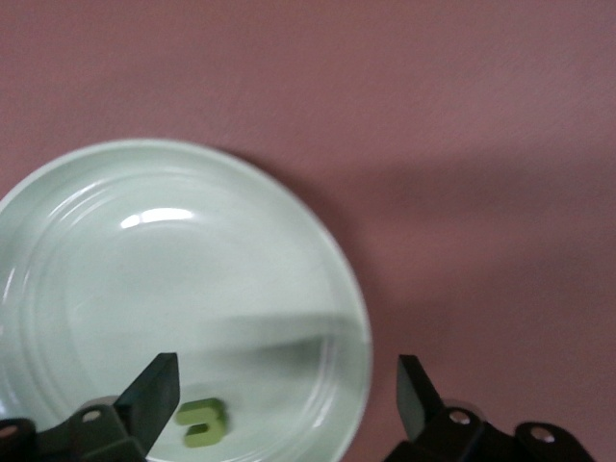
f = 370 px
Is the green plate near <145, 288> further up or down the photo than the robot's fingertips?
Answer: up
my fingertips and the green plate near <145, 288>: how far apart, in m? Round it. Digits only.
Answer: 0.09
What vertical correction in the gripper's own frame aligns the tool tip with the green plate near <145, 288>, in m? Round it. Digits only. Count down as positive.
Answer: -0.03
